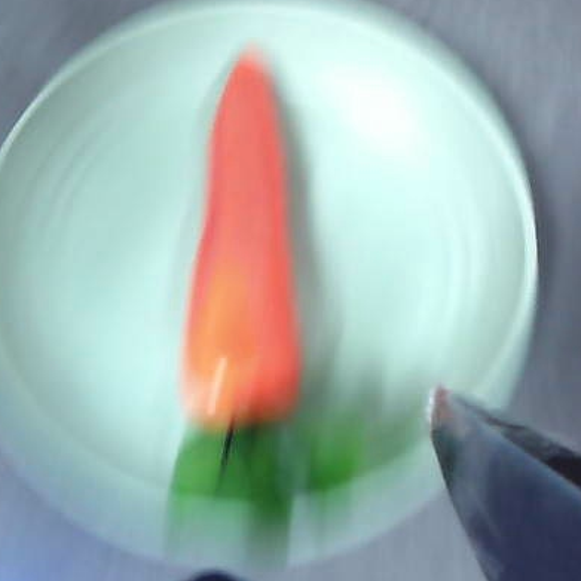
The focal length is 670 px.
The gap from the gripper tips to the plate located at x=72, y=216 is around 6.5 inches.
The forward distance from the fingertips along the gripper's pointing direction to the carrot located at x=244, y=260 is 3.9 inches.
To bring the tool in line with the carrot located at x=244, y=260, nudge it right.
